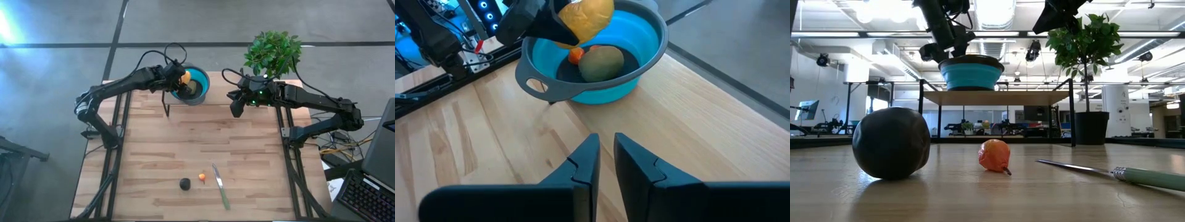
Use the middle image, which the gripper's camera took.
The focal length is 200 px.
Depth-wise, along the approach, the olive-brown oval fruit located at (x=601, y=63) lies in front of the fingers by 197 mm.
